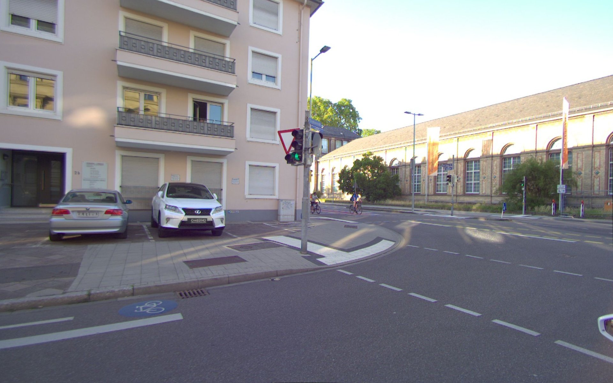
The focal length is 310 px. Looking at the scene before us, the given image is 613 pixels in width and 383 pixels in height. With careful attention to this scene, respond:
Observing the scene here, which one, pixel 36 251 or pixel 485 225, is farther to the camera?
pixel 485 225

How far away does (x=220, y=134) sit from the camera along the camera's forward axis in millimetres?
13250

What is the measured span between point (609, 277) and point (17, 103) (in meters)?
20.1

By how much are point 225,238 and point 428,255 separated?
5.72 metres

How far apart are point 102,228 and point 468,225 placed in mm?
15351

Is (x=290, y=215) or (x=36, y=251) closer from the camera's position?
(x=36, y=251)

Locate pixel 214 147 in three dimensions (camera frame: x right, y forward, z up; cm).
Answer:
(-400, 1326, 186)

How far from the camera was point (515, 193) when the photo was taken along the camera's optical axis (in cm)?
3629

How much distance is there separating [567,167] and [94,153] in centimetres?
3617

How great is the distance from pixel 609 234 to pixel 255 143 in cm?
1580

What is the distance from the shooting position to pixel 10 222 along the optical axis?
35.5 ft

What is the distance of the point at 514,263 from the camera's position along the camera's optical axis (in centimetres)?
731

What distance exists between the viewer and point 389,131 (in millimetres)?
63731

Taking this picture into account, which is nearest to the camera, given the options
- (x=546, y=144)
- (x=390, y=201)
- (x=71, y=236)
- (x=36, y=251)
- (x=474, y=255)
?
(x=36, y=251)

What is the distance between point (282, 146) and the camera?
8.67 m

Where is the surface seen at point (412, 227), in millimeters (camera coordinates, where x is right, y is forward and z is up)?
(4970, 15159, -1542)

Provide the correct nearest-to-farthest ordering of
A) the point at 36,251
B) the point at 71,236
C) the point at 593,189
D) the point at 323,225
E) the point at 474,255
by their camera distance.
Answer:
the point at 36,251, the point at 474,255, the point at 71,236, the point at 323,225, the point at 593,189

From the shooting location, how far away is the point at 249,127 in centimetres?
1524

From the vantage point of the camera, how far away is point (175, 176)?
1354 centimetres

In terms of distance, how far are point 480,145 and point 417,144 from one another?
10500mm

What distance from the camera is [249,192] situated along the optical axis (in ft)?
49.9

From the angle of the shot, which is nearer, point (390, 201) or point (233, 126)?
point (233, 126)

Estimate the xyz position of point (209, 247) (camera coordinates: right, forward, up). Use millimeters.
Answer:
(-2558, 8105, -1329)
